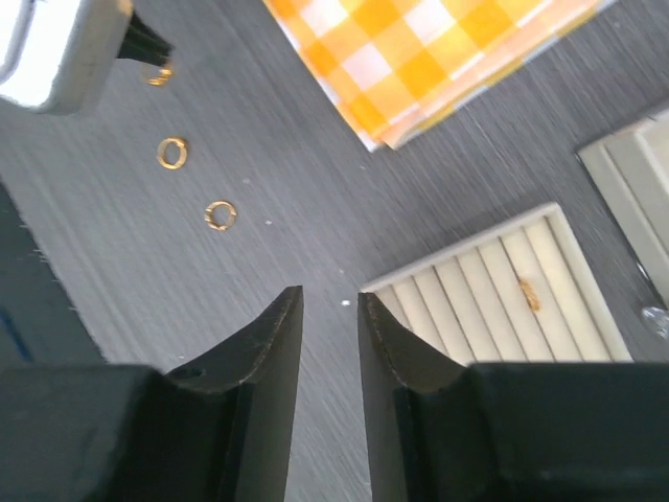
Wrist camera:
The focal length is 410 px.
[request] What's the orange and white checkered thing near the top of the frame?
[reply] It looks like a folded piece of checkered cloth.
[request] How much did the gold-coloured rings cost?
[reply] Can't tell from the photo.
[request] Checking: how far is pixel column 18, row 94 from the tray at column 491, row 304 (mm)?
[reply] About 253 mm.
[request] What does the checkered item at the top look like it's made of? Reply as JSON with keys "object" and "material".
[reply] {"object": "checkered item", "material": "fabric"}
